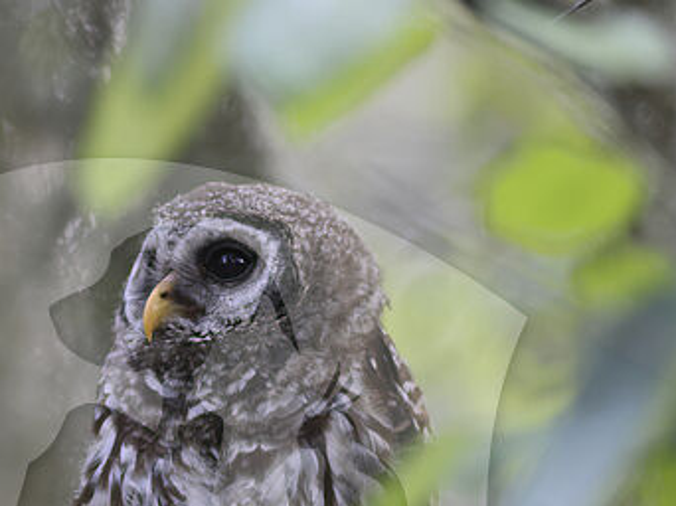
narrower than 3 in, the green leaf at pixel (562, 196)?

yes

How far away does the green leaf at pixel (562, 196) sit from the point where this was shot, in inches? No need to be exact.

26 in

